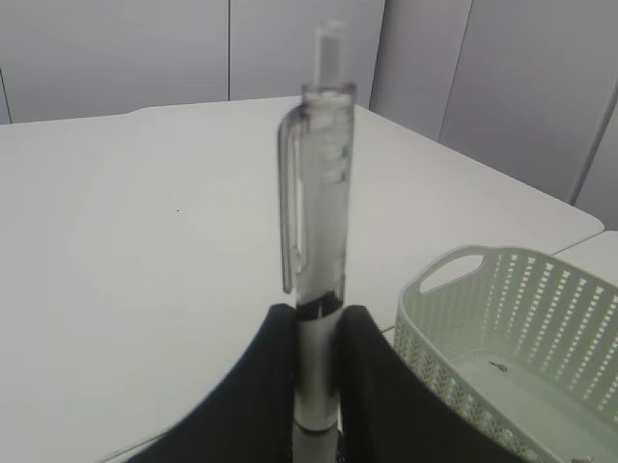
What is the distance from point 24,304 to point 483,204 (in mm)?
519

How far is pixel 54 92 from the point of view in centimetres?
83.3

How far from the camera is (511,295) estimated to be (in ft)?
1.176

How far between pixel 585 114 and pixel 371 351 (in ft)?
2.701

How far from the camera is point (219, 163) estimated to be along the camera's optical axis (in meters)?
0.639

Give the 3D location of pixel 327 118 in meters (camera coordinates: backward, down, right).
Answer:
(-0.094, -0.019, 0.004)

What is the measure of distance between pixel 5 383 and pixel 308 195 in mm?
309

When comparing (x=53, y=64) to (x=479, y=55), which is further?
(x=479, y=55)

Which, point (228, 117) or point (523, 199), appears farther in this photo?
point (228, 117)

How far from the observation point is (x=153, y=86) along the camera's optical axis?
91.0 cm

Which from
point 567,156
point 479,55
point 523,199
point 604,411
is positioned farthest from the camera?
point 479,55

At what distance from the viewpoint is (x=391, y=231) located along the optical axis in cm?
53.5

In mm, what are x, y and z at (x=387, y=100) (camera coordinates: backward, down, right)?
(-1183, -285, 195)

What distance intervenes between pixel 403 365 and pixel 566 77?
0.849 m

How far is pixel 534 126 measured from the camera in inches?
33.71

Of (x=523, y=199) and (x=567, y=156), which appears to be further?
(x=567, y=156)

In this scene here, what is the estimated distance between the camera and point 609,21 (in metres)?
0.718

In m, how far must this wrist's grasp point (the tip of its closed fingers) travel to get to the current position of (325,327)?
0.014

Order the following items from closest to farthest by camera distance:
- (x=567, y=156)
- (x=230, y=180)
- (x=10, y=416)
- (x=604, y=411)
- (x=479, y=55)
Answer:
(x=10, y=416)
(x=604, y=411)
(x=230, y=180)
(x=567, y=156)
(x=479, y=55)

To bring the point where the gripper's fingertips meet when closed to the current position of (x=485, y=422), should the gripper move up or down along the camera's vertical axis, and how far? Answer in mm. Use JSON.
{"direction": "down", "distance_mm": 65}

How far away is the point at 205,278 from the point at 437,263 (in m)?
0.213

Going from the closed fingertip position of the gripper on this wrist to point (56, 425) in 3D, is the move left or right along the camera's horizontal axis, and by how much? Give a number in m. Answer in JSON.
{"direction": "left", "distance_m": 0.154}

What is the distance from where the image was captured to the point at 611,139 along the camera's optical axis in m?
0.739

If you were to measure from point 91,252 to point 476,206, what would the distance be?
1.479 feet

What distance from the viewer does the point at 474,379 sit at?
13.88 inches

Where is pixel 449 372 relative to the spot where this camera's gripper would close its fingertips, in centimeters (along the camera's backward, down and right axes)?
(-11.6, 4.6, 6.7)

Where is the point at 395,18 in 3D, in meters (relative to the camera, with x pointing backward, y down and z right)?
(-1.105, -0.455, 0.199)
